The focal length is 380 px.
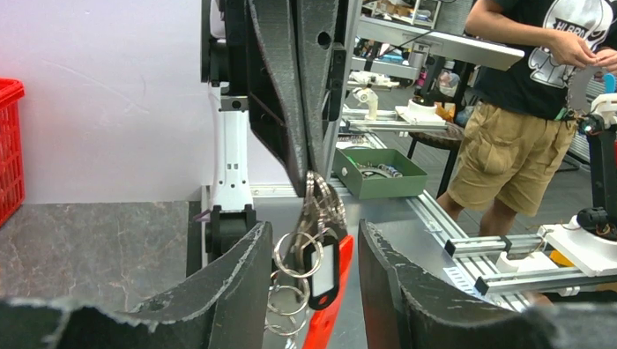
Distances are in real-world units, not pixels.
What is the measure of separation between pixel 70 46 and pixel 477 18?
1.016 metres

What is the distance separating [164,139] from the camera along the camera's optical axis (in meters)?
0.825

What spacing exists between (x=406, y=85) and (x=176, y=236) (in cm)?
106.9

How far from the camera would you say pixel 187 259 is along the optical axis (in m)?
0.695

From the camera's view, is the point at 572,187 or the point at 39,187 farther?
the point at 572,187

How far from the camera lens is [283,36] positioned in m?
0.195

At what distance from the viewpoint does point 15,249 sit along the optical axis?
2.165ft

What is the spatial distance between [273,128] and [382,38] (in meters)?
0.814

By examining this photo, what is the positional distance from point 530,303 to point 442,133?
936 millimetres

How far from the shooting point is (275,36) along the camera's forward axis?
0.638 ft

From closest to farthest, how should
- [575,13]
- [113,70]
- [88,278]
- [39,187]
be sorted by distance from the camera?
[88,278]
[113,70]
[39,187]
[575,13]

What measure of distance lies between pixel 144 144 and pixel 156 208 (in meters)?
0.139

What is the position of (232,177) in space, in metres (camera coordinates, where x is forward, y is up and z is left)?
(0.579, -0.005, 0.115)

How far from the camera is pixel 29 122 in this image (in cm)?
74.4

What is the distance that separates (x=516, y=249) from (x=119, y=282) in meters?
0.802

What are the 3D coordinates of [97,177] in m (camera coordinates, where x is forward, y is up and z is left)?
(0.824, -0.007, 0.452)

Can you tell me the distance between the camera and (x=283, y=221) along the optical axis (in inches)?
33.09

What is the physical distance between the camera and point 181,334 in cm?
4.9

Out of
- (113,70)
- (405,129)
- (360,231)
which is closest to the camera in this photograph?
(360,231)

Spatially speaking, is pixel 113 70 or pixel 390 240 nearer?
pixel 113 70

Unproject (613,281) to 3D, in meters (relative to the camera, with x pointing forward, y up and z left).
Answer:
(0.793, -0.232, -0.658)

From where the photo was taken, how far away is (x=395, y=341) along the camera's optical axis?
72mm

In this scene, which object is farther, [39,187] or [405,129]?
[405,129]
